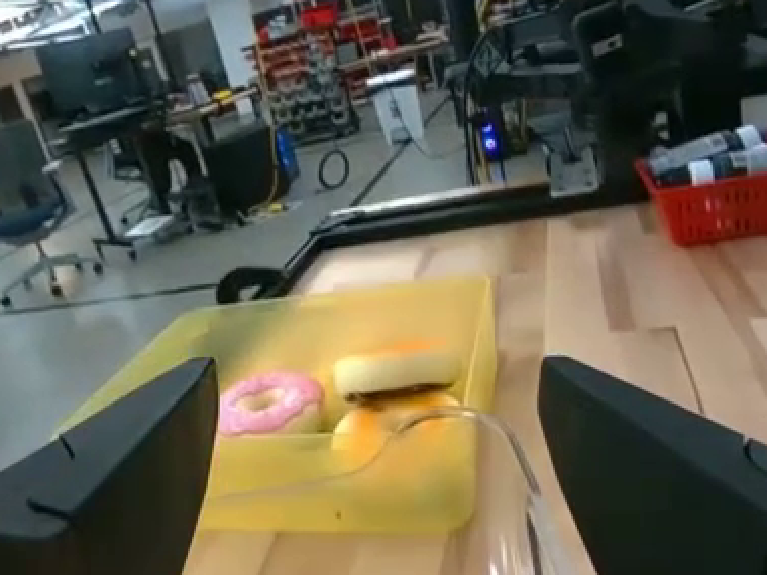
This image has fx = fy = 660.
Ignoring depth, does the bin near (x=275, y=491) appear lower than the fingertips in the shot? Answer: yes
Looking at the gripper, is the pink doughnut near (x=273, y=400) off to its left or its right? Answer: left
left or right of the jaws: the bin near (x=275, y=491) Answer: left
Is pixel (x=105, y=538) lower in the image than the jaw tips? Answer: yes
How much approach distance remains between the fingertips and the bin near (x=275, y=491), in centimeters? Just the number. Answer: 19.4
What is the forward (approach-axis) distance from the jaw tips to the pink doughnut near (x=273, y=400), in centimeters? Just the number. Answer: 30.1
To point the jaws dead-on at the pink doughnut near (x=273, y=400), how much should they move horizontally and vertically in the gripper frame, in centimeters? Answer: left by 4.6, down by 18.9
